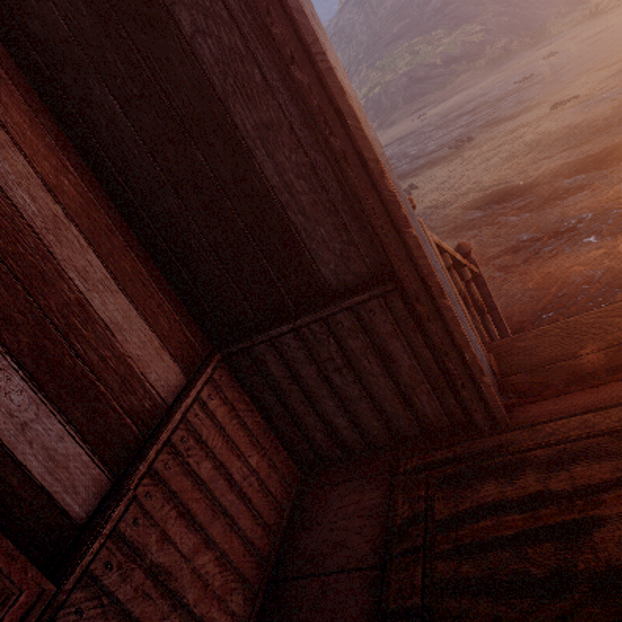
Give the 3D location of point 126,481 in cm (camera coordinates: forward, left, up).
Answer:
(176, 66, -61)

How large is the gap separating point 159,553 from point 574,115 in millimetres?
9940

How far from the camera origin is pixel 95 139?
213 cm

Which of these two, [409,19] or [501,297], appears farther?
[409,19]

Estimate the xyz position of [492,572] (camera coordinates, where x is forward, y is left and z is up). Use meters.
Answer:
(1.72, -0.61, -0.88)

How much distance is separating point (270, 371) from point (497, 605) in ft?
4.35

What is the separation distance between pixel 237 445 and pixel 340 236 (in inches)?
42.8

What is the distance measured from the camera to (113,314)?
2.03 meters

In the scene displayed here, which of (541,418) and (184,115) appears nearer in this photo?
(184,115)

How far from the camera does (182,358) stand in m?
2.30

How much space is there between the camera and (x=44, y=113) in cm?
209

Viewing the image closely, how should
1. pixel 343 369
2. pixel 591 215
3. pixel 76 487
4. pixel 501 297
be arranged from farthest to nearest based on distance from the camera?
pixel 591 215
pixel 501 297
pixel 343 369
pixel 76 487

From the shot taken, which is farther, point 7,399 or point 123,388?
point 123,388

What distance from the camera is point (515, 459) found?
2.08 meters

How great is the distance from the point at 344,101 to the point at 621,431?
160 centimetres

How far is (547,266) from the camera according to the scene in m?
5.30

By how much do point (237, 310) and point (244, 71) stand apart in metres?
1.04

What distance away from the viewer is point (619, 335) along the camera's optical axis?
2.36 m

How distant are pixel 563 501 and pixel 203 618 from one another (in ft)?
4.48

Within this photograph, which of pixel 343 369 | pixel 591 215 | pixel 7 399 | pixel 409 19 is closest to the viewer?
pixel 7 399

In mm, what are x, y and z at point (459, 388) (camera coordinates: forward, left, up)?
(2228, -643, -341)

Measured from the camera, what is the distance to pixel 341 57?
33.7m

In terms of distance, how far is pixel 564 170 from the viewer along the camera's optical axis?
744 cm
